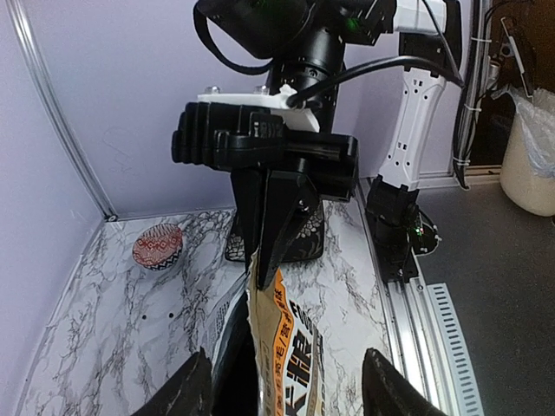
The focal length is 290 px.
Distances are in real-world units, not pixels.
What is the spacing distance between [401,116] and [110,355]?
26.02 inches

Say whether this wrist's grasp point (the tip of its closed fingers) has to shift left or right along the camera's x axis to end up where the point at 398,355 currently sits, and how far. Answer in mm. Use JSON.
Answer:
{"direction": "right", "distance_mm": 176}

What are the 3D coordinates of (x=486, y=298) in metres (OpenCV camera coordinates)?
(0.367, 0.152, 0.424)

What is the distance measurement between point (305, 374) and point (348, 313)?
0.265 metres

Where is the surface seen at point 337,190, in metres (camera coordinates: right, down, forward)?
(0.039, -0.017, 0.207)

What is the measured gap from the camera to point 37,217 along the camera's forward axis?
53.5cm

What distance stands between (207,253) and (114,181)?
39.0cm

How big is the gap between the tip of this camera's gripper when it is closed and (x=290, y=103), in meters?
0.107

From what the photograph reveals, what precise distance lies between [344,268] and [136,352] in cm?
41.7

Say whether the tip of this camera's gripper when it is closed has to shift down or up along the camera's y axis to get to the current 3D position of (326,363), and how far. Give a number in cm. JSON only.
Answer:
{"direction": "down", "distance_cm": 17.3}

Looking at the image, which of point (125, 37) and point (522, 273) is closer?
point (522, 273)

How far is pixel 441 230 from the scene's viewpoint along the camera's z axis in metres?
0.560

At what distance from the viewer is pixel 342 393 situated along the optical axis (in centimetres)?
36.1

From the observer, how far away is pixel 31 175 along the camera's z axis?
52.1 cm

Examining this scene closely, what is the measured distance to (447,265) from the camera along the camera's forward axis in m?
0.495

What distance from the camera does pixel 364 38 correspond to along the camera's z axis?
199 mm

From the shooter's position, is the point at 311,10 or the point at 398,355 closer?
the point at 311,10

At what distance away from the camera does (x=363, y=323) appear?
17.39 inches

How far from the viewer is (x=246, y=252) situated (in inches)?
7.31

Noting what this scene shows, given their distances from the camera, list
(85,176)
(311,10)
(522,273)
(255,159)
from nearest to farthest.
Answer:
1. (255,159)
2. (311,10)
3. (522,273)
4. (85,176)

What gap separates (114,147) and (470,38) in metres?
0.892

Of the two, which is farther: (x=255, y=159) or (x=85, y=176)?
(x=85, y=176)

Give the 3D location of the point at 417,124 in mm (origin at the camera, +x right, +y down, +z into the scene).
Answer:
(206, -138, 403)

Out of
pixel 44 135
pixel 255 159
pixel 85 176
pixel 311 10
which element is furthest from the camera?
pixel 85 176

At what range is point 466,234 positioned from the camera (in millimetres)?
541

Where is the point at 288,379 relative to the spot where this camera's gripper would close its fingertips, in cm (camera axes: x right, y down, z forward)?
(0.3, 6.6, 9.6)

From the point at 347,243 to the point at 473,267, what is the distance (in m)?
0.263
